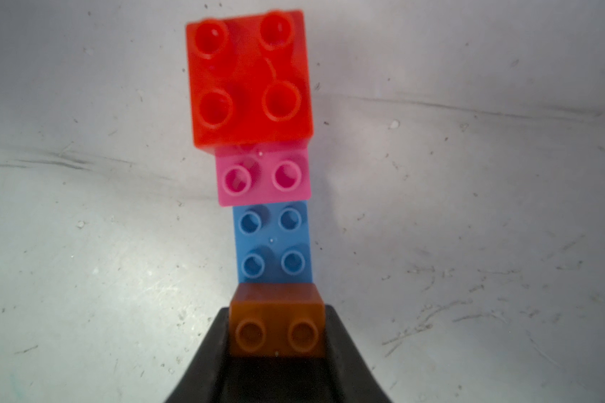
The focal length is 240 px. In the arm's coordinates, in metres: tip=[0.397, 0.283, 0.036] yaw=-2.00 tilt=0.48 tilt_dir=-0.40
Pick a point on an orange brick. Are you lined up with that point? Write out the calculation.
Orange brick: at (277, 314)
Going straight down, the gripper lands at: (275, 321)
Gap right in the picture ≈ 0.000 m
Gap up in the picture ≈ 0.011 m
Picture right, in the arm's axes = (cos(yaw), sin(yaw)) = (cos(-2.00), sin(-2.00)) = (-0.416, -0.909)
Picture up, in the arm's axes = (-sin(yaw), cos(yaw)) = (0.909, -0.416)
Move = gap right × picture right + gap up × picture up = 0.000 × (-0.416, -0.909) + 0.011 × (0.909, -0.416) = (0.010, -0.005) m
New position = tip + move = (0.397, 0.283) + (0.010, -0.005) = (0.407, 0.278) m
Distance to move = √(0.010² + (-0.005)²) = 0.011 m
Lined up (within 0.02 m)? 0.011 < 0.02, so yes
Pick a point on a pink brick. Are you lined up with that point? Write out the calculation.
Pink brick: at (262, 172)
Going straight down, the gripper lands at: (275, 321)
Gap right in the picture ≈ -0.004 m
Gap up in the picture ≈ 0.053 m
Picture right, in the arm's axes = (cos(yaw), sin(yaw)) = (cos(-2.00), sin(-2.00)) = (-0.416, -0.909)
Picture up, in the arm's axes = (-sin(yaw), cos(yaw)) = (0.909, -0.416)
Move = gap right × picture right + gap up × picture up = -0.004 × (-0.416, -0.909) + 0.053 × (0.909, -0.416) = (0.050, -0.018) m
New position = tip + move = (0.397, 0.283) + (0.050, -0.018) = (0.447, 0.265) m
Distance to move = √(0.050² + (-0.018)²) = 0.053 m
Lined up (within 0.02 m)? 0.053 ≥ 0.02, so no
